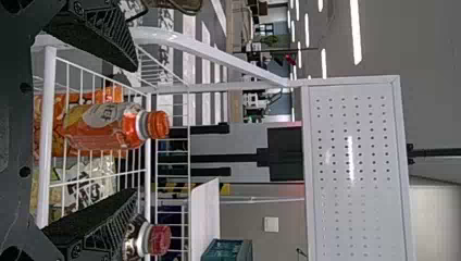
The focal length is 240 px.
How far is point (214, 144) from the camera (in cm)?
220.5
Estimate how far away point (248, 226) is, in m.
2.09
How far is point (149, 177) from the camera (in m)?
0.52
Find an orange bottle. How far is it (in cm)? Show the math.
Position in the image: (108, 126)
Endpoints: (63, 126), (169, 126)
Apparent size = 169 - 63 = 106 px
Real size ≈ 13.6 cm
Depth = focal length * real size / apparent size = 240 * 13.6 / 106 = 30.8 cm
